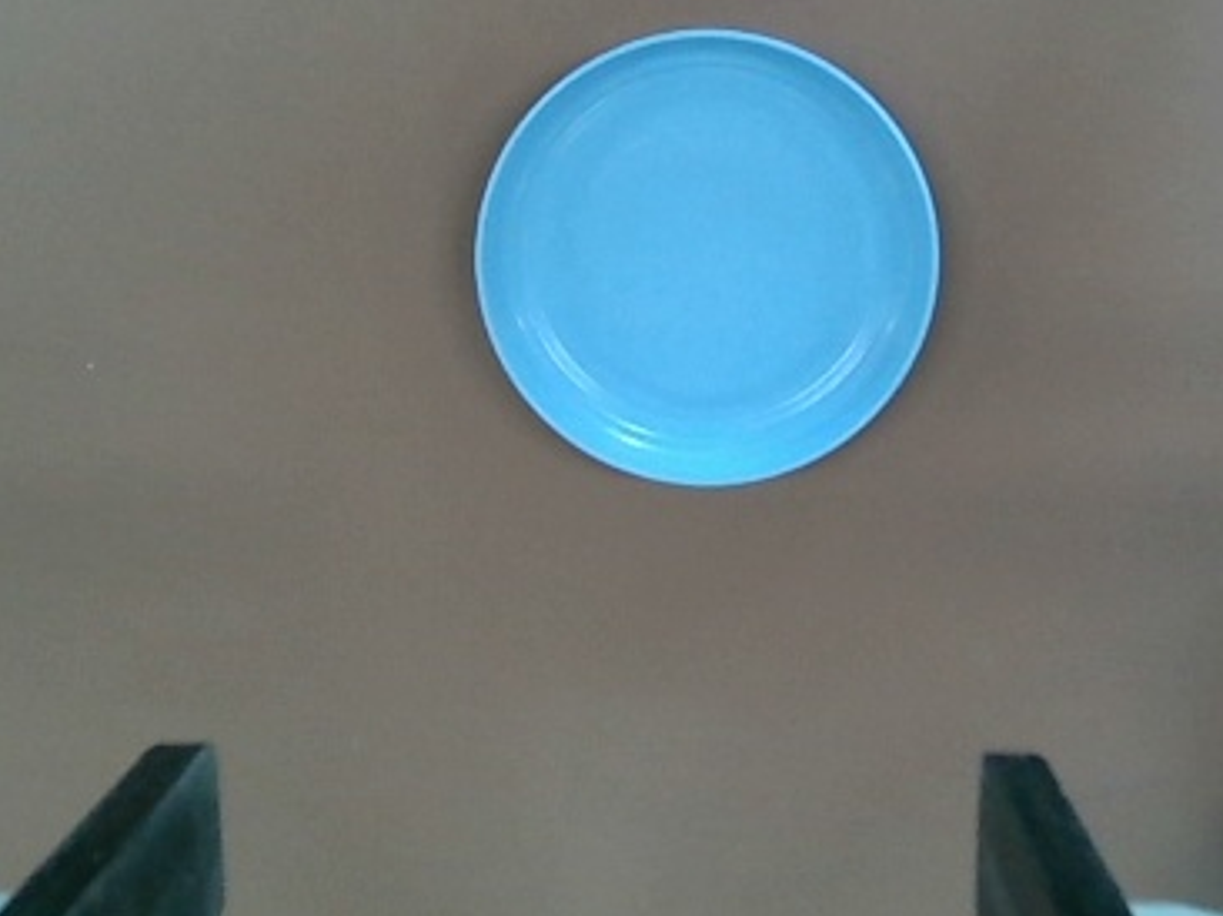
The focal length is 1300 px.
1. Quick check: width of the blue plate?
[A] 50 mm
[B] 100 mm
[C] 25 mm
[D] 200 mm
[D] 200 mm
